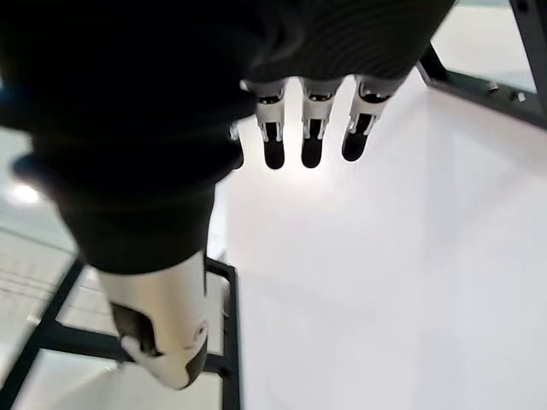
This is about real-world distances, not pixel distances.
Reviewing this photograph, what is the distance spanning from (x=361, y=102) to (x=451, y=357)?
0.864 feet

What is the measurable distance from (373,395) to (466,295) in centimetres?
14.4

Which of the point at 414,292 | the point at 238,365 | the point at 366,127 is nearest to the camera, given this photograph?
the point at 366,127

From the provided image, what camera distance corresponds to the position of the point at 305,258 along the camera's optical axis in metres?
0.49

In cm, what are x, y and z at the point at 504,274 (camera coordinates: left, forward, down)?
(-23.6, 25.7, 5.6)

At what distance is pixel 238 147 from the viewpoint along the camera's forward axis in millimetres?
67

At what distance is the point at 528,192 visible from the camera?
0.28 m

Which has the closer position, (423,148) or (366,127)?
(366,127)

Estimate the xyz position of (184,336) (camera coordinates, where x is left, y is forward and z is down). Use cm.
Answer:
(2.0, 6.8, 3.1)

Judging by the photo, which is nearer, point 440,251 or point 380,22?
point 380,22

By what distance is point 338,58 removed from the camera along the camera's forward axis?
70 millimetres

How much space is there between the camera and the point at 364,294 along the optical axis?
1.183 ft

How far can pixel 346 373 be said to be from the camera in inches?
12.74

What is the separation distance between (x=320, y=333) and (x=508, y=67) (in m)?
0.45

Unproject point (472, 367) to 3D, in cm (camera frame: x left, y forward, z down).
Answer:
(-19.0, 23.9, 13.6)

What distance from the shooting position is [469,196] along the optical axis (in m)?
0.32

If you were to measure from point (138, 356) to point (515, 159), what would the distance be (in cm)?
41.0

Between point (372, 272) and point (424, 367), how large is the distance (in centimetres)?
12.6

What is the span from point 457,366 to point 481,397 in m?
0.03

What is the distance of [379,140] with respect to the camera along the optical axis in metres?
0.51

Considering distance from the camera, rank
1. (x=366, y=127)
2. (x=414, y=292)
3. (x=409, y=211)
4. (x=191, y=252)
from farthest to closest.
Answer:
(x=409, y=211) → (x=414, y=292) → (x=366, y=127) → (x=191, y=252)

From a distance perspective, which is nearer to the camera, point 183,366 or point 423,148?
point 183,366

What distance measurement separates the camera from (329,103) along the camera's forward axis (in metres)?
0.15
